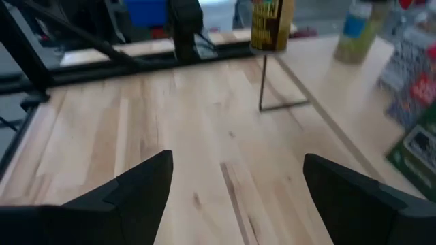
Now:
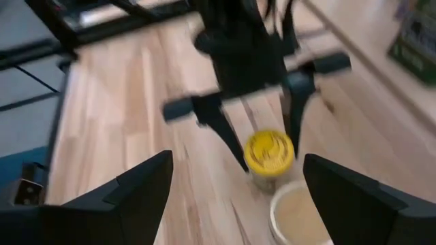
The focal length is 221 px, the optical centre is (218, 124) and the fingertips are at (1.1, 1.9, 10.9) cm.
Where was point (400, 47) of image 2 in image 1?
[402, 155]
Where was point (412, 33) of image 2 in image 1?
[417, 145]
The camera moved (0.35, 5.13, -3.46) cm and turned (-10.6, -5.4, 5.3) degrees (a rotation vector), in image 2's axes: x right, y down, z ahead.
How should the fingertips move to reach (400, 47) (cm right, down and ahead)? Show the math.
Same point in image 1: (402, 155)
Lens distortion: small
With the camera's turn undone = (402, 155) rotated by (10.6, 5.4, -5.3) degrees = (440, 95)
Shift in y = 95 - 47 = 48 px
Pixels from centre = 95 - 124 = -29 px
Depth = (focal length * move down - pixels from centre * move ahead) / shift = (221 * 5.13 - (-29) * (-3.46)) / 48 = (1133.73 - 100.34) / 48 = 1033.39 / 48 = 21.5 cm
Right of the camera ≈ 17.9 cm
Down from the camera ≈ -7.6 cm
From the fingertips = (right, down, depth) - fingertips = (17.9, -7.6, 21.5) - (1.1, 1.9, 10.9) = (16.8, -9.5, 10.6) cm
Between the fingers? no
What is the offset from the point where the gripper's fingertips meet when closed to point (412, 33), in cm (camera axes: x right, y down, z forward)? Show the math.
Same point in image 1: (417, 145)
Lens distortion: small
With the camera's turn undone = (417, 145) rotated by (10.6, 5.4, -5.3) degrees = (459, 83)
Shift in y = 83 - 33 = 50 px
Pixels from centre = 83 - 124 = -41 px
Depth = (focal length * move down - pixels from centre * move ahead) / shift = (221 * 5.13 - (-41) * (-3.46)) / 50 = (1133.73 - 141.86) / 50 = 991.87 / 50 = 19.8 cm
Right of the camera ≈ 17.6 cm
Down from the camera ≈ -8.2 cm
From the fingertips = (right, down, depth) - fingertips = (17.6, -8.2, 19.8) - (1.1, 1.9, 10.9) = (16.5, -10.1, 8.9) cm
Between the fingers? no
